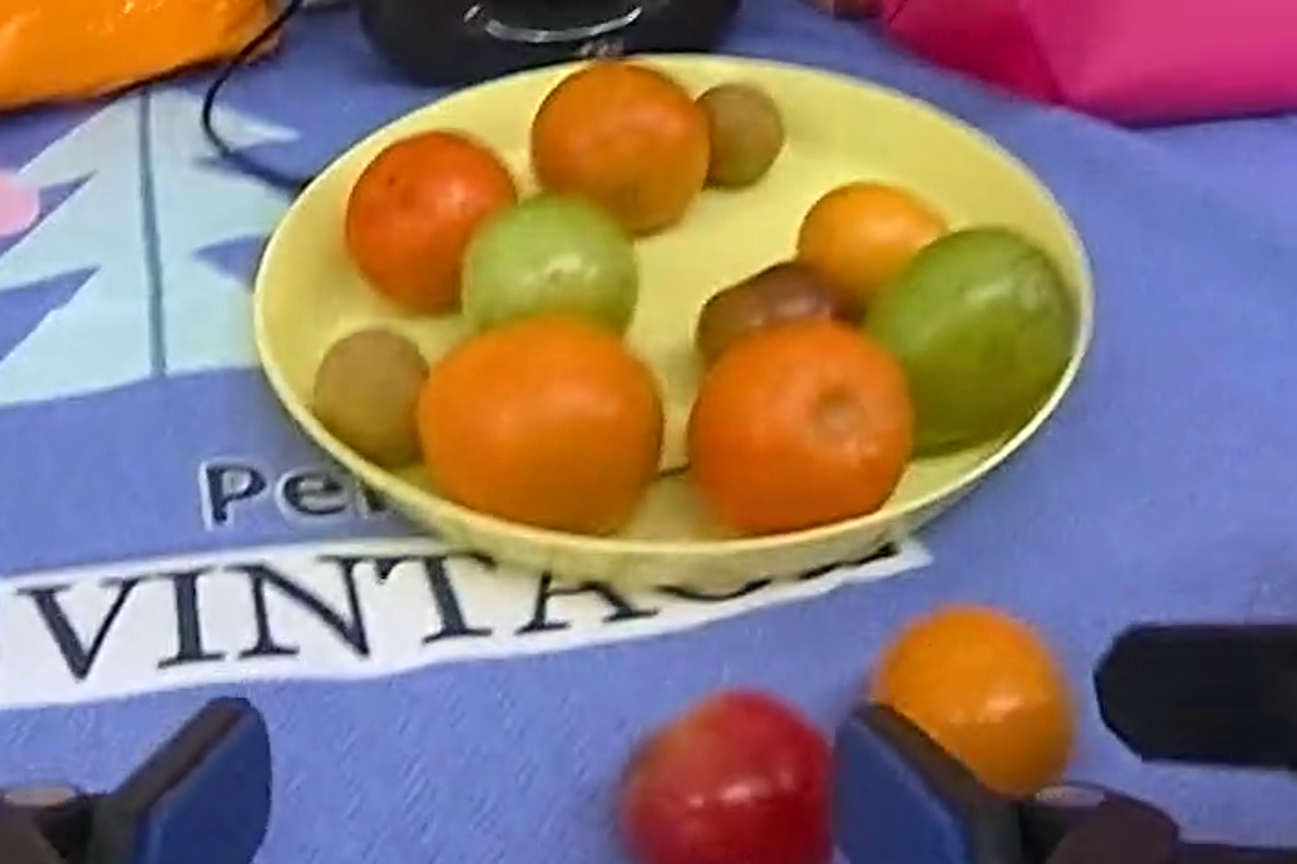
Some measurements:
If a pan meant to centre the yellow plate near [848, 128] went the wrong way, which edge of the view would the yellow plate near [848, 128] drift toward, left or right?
right
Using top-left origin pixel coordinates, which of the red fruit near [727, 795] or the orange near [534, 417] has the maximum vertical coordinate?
the red fruit
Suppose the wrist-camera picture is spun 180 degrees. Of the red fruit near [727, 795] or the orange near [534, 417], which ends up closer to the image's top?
the red fruit
